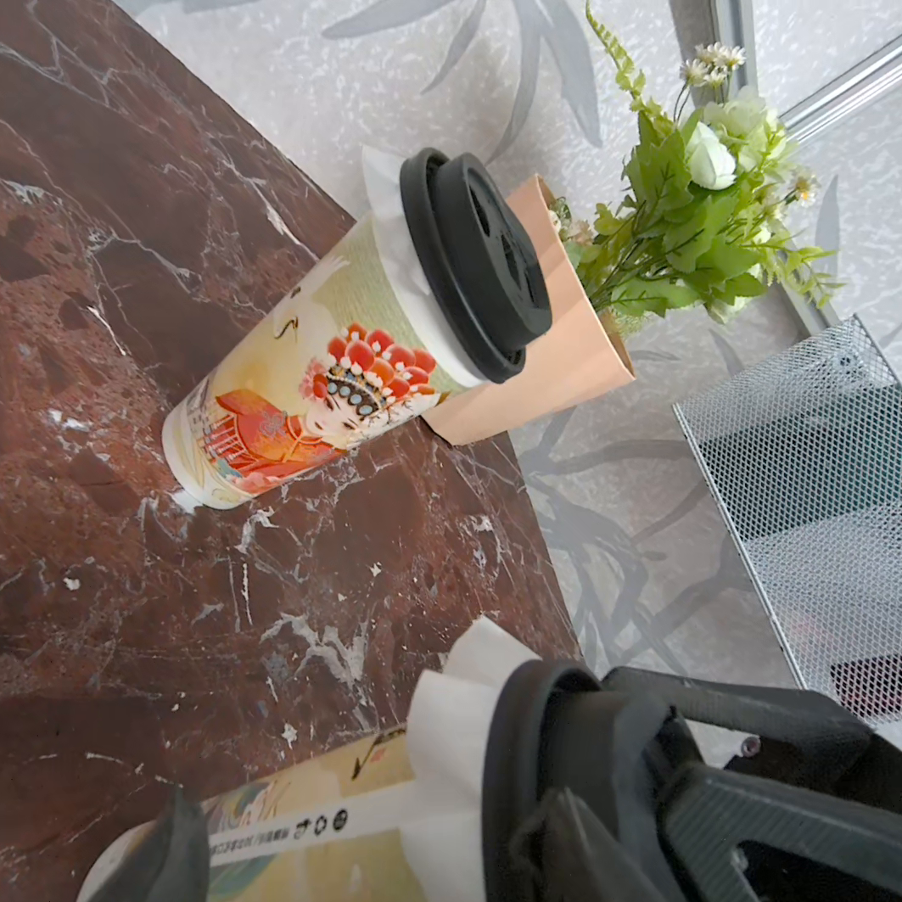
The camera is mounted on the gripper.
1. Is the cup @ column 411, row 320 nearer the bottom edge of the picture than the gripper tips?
No.
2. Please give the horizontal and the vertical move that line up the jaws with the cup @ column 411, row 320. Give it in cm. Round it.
2cm right, 5cm up.
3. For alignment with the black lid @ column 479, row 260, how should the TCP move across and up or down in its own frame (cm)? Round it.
4cm right, 7cm up.
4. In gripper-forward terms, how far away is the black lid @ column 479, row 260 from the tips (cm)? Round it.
15cm.
